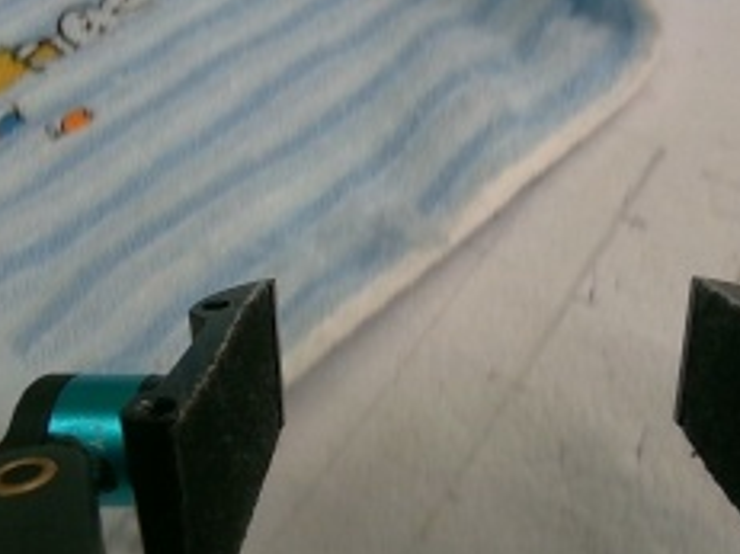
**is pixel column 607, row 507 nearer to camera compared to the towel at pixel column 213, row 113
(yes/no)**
Yes

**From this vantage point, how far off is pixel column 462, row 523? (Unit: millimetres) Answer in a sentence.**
The distance from the camera to pixel column 462, row 523 is 112 mm.

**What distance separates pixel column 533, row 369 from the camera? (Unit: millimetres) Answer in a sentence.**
The camera depth at pixel column 533, row 369 is 127 mm.

